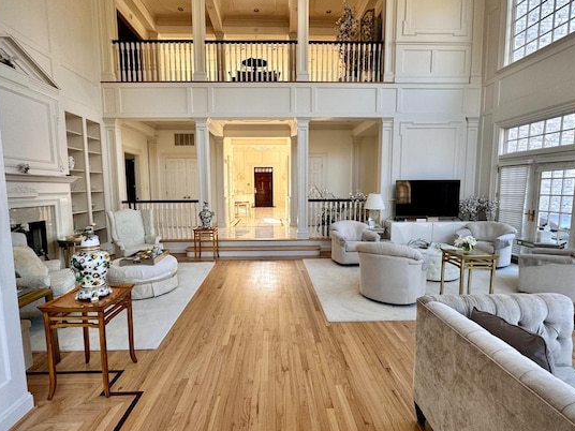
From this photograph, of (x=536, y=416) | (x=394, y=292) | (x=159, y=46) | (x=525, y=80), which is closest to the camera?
(x=536, y=416)

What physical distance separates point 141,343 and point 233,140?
25.6 ft

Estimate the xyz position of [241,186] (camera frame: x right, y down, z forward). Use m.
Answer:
(-2.24, -1.43, 14.50)

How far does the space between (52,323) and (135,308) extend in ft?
5.37

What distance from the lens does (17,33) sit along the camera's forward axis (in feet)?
12.8

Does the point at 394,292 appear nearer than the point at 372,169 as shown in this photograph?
Yes

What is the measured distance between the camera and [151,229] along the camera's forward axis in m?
5.58

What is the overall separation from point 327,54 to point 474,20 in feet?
9.89

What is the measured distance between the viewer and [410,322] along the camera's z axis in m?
3.23

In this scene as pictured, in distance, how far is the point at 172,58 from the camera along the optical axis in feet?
22.2

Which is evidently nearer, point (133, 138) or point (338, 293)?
point (338, 293)

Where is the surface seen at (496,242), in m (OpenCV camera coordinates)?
(3.44, 0.45, 5.05)

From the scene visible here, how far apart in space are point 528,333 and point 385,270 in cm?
220

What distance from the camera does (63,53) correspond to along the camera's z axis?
4896 millimetres

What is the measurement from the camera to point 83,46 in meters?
5.44

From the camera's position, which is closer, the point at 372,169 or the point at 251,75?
the point at 251,75

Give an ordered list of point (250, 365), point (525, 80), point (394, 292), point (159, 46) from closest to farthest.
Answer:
point (250, 365), point (394, 292), point (525, 80), point (159, 46)

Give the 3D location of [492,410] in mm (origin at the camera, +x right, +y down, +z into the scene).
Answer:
(779, 740, 1158)

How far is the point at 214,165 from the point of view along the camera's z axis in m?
8.45

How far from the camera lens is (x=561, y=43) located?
15.0 feet

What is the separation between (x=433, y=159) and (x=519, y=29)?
261 centimetres

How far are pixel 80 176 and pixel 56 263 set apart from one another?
2.31 meters

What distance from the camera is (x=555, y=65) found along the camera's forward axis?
473cm
